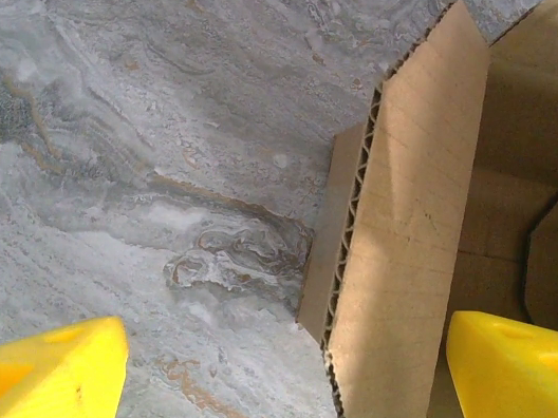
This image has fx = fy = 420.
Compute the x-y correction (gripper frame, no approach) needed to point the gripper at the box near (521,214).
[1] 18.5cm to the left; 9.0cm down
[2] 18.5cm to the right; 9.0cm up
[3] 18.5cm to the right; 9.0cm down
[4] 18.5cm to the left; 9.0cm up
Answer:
[3] 18.5cm to the right; 9.0cm down
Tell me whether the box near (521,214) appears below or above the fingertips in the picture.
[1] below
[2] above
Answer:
[2] above
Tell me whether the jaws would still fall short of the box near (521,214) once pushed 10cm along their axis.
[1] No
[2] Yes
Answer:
[2] Yes
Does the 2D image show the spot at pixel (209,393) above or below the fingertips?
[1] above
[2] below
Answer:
[2] below
